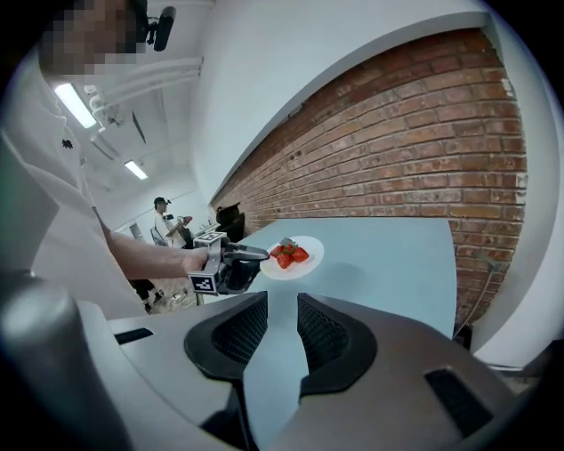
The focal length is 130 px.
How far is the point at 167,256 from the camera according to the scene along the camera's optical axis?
0.238m

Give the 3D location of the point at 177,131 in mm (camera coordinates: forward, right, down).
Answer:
(2117, -2252, -2045)

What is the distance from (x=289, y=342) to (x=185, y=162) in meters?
5.055

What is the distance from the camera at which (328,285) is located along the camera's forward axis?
346 millimetres

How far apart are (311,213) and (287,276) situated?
0.725 m

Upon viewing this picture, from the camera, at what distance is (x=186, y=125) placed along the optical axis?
2122 millimetres

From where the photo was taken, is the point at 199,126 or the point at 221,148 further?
the point at 199,126

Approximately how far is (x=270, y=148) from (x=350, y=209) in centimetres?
72.8

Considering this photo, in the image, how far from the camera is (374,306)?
230 mm

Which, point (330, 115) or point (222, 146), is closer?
point (330, 115)

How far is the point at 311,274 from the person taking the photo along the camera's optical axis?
0.416 metres

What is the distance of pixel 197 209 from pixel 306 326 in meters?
4.780

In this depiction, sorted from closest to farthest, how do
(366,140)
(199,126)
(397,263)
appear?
(397,263) < (366,140) < (199,126)

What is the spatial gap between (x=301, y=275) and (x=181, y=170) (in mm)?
4916

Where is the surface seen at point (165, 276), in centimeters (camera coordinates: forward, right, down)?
(23.0, -25.4, 11.1)

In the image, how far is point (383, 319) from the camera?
0.055 m

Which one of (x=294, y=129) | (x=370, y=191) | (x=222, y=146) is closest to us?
(x=370, y=191)

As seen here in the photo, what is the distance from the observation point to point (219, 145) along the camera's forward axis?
1340 mm

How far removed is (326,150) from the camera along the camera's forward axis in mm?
645

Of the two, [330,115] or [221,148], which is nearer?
[330,115]

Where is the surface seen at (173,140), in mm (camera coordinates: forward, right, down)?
(2301, -2520, -1988)

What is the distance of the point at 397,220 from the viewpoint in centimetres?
48.3

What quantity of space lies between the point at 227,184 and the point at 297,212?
5.147ft
